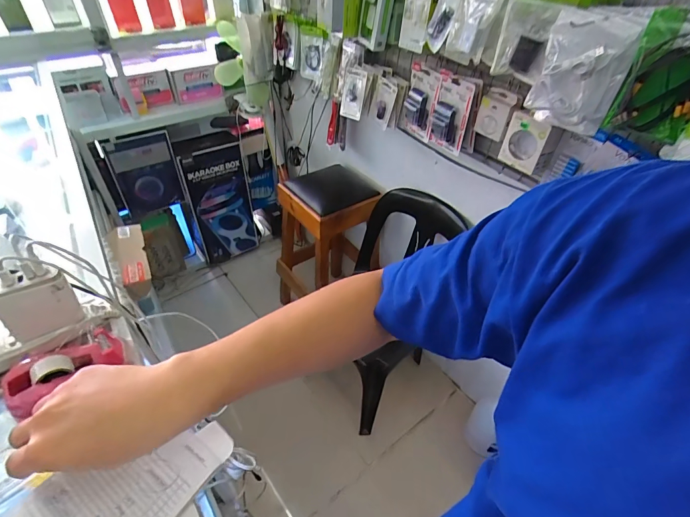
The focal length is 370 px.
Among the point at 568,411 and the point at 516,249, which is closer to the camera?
the point at 568,411

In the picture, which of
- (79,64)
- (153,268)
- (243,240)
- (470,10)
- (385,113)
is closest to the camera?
(470,10)

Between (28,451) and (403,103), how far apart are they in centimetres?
108.3

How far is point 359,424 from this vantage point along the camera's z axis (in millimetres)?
1411

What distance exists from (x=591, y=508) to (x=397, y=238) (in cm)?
120.7

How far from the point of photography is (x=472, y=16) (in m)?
0.729

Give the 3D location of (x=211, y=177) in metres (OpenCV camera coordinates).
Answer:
(-0.640, -0.386, 1.785)

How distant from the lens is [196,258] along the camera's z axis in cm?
206.0

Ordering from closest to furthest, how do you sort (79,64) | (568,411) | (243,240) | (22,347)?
(568,411) < (22,347) < (79,64) < (243,240)

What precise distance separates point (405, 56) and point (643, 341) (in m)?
1.147

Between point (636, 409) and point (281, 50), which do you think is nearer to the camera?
point (636, 409)

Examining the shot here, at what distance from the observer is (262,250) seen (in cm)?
216.3

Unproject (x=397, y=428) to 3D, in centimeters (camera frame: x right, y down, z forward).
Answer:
(20.0, 65.2, 143.3)

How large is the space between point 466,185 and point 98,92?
1457mm

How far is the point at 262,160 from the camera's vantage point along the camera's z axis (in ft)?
6.602

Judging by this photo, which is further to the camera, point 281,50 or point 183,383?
point 281,50

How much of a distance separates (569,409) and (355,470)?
4.453 feet

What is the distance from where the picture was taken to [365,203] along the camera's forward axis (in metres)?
1.338

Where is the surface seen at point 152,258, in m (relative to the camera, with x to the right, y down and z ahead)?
(-0.932, 0.002, 1.807)

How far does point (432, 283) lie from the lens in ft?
1.083

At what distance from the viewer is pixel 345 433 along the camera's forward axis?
1.395 meters

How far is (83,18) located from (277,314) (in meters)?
1.532

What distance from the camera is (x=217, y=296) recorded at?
1.894 metres
